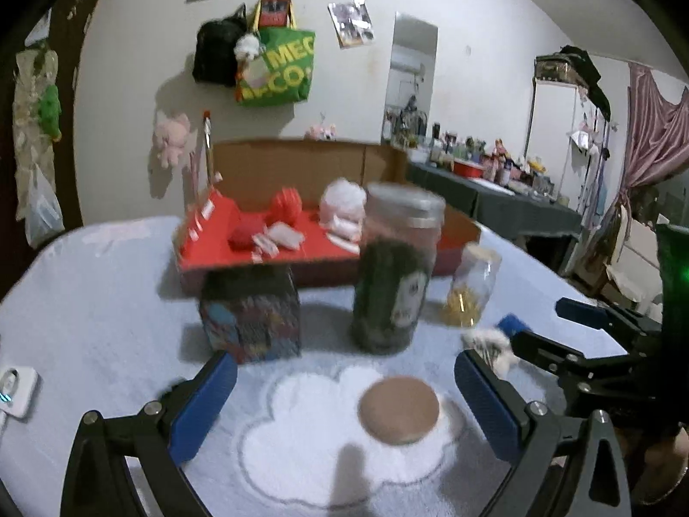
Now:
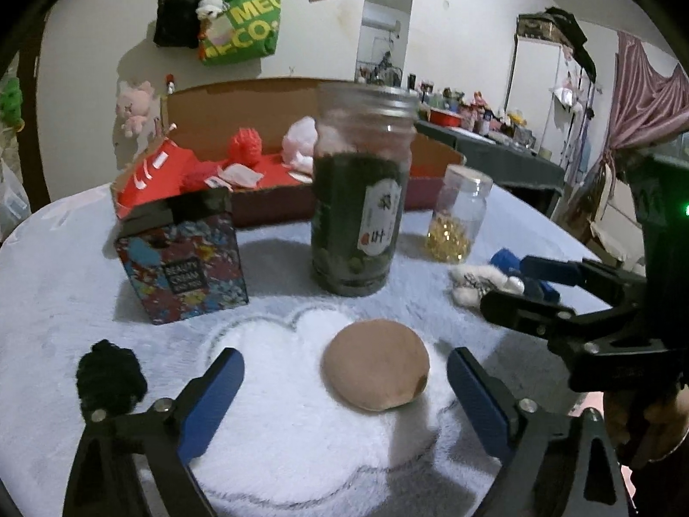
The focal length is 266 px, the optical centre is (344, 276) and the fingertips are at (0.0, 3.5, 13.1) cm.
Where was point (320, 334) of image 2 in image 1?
[357, 386]
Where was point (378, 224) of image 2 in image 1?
[408, 305]
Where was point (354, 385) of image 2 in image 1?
[382, 424]
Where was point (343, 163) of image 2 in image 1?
[382, 255]
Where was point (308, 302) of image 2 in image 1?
[348, 359]
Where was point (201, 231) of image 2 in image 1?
[272, 303]
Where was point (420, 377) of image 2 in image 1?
[431, 419]
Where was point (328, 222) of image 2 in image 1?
[368, 299]
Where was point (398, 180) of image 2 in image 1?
[425, 269]
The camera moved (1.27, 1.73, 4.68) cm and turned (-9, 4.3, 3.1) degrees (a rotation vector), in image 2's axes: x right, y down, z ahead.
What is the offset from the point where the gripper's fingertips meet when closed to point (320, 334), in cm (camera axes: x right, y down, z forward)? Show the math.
Same point in image 1: (357, 386)
Lens distortion: too large to triangulate
Depth by eye ≈ 14.8 cm
Right of the camera = (x − centre x) × depth / focal length = (320 − 344) × 14.8 / 266 = -1.3 cm
Down from the camera = (y − centre y) × depth / focal length = (334 − 276) × 14.8 / 266 = 3.2 cm
Offset = (right, down, depth) − fingertips = (-1.3, 3.2, 14.8) − (0.0, 3.5, 13.1) = (-1.3, -0.3, 1.7) cm
Would the fingertips close on that exact spot? no
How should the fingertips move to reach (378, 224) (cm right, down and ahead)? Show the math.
Same point in image 1: (408, 305)
Lens distortion: small
With the camera's turn undone = (408, 305) rotated by (9, -4.3, -3.1) degrees = (387, 260)
Parallax in y = 260 − 224 = 36 px
Pixels from centre = 260 − 276 = -16 px
Depth = (focal length × move down − pixels from centre × move ahead) / parallax = (266 × 1.73 − (-16) × 4.68) / 36 = (460.18 − (-74.88)) / 36 = 535.06 / 36 = 14.9 cm
Right of the camera = (x − centre x) × depth / focal length = (378 − 344) × 14.9 / 266 = 1.9 cm
Down from the camera = (y − centre y) × depth / focal length = (224 − 276) × 14.9 / 266 = -2.9 cm
Offset = (right, down, depth) − fingertips = (1.9, -2.9, 14.9) − (0.0, 3.5, 13.1) = (1.9, -6.4, 1.8) cm
Would the fingertips close on that exact spot? no
